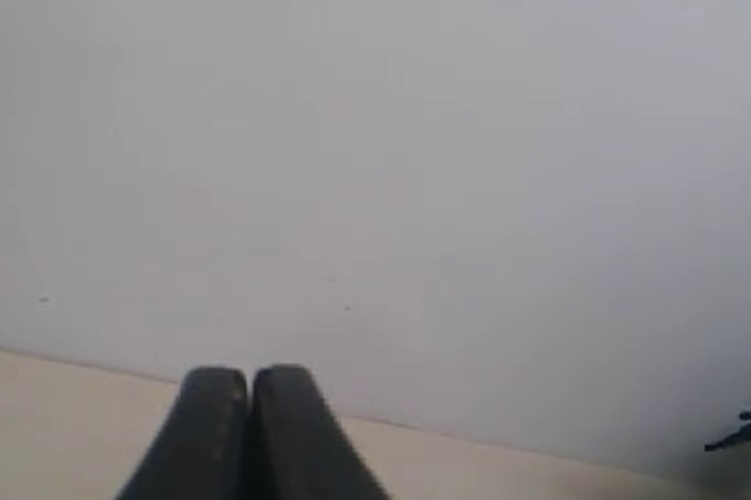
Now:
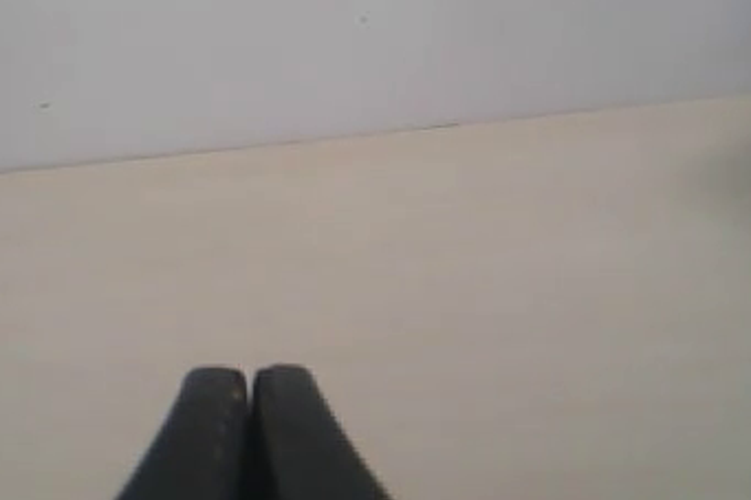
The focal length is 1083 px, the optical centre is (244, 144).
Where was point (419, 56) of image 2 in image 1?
[390, 366]
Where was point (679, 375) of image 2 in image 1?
out of view
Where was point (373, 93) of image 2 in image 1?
[340, 386]
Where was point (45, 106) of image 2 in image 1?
[48, 311]
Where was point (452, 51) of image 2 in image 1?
[420, 371]
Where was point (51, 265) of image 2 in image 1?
[8, 474]
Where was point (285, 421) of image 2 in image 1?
on the gripper
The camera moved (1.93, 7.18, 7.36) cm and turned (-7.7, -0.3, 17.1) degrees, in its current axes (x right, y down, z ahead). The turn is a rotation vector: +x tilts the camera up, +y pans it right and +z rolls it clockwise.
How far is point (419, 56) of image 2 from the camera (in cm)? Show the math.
Same point in image 1: (390, 366)
Lens distortion: small
Corrected for the turn = (390, 366) rotated by (7.7, 0.3, -17.1) degrees = (430, 167)
Disparity in y = 167 - 56 = 111 px
Pixels from centre = 167 - 144 = 23 px
Depth = (focal length * move down - pixels from centre * move ahead) / disparity = (1083 * 7.18 - 23 * 7.36) / 111 = (7775.94 - 169.28) / 111 = 7606.66 / 111 = 68.5 cm
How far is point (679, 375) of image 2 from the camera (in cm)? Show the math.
Same point in image 1: out of view, so can't triangulate
Estimated depth ~ 45.7 cm
